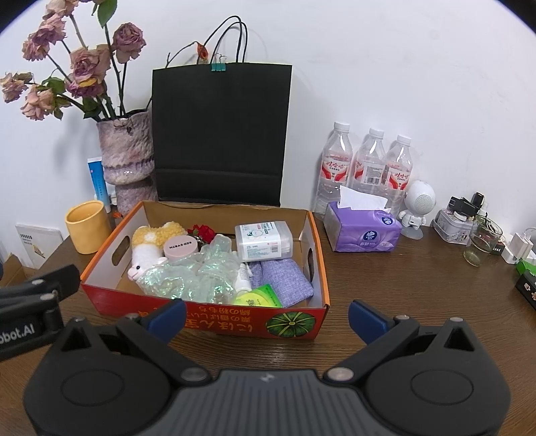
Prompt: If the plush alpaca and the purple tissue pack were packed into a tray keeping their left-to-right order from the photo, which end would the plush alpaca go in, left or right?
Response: left

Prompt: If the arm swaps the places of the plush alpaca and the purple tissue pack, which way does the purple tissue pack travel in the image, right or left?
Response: left

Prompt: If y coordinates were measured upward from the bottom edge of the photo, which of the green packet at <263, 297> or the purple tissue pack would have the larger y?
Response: the purple tissue pack

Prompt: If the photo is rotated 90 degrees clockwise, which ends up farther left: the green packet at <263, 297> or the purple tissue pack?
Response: the green packet

